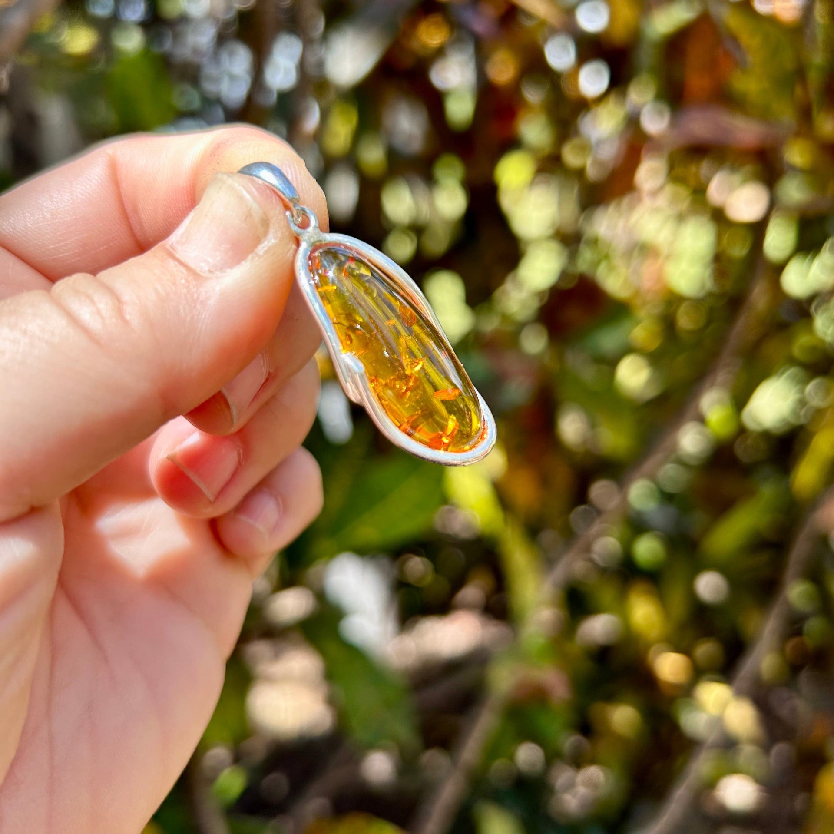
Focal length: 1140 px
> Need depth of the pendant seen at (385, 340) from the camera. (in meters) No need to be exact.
Approximately 0.15 m
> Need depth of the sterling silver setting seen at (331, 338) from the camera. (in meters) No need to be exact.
Approximately 0.14 m
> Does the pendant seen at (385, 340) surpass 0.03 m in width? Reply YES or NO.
NO
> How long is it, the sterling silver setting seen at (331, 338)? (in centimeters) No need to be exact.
Approximately 5 cm
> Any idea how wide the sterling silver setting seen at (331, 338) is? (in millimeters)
Approximately 13 mm
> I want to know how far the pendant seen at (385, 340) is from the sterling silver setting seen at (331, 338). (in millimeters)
Approximately 10 mm
